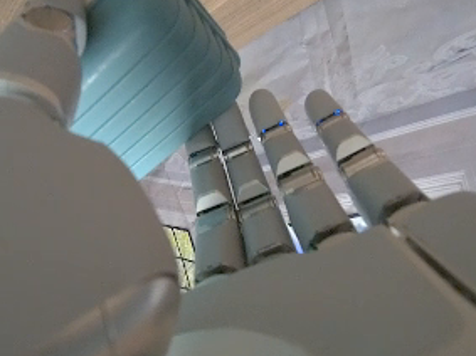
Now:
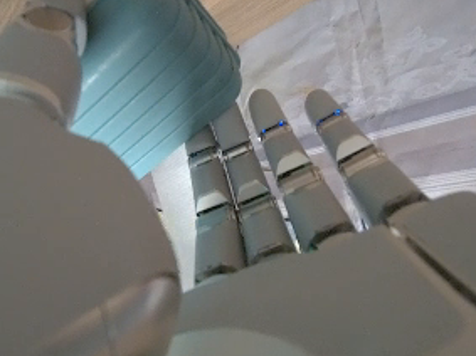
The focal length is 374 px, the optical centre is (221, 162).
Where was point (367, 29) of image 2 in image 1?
[337, 47]
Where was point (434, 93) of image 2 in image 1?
[399, 106]
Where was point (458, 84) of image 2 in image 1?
[419, 98]
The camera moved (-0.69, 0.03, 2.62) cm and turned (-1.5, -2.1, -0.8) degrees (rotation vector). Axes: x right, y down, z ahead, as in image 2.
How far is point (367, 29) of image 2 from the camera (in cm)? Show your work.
Match in image 1: (337, 47)
Lens distortion: small, but non-square pixels can throw off triangulation
Depth ≈ 50.8 cm
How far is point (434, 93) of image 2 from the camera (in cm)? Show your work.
Match in image 1: (399, 106)
Lens distortion: small, but non-square pixels can throw off triangulation
Depth ≈ 45.9 cm
